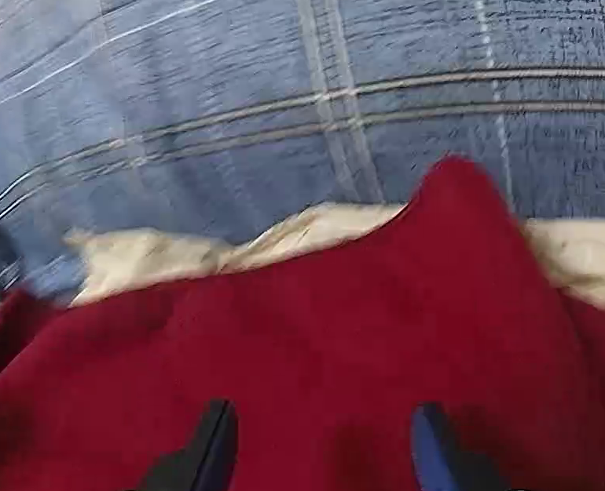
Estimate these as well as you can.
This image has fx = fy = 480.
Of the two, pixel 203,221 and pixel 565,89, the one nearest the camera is pixel 565,89.
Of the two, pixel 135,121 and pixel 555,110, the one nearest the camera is pixel 555,110.
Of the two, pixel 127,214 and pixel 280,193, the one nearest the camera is pixel 280,193.
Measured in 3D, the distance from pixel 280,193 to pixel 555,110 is 15.4 cm.
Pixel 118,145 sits 30.5 cm from the camera.
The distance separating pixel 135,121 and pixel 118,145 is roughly 2.5 cm.
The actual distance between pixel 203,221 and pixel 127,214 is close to 6.4 cm.
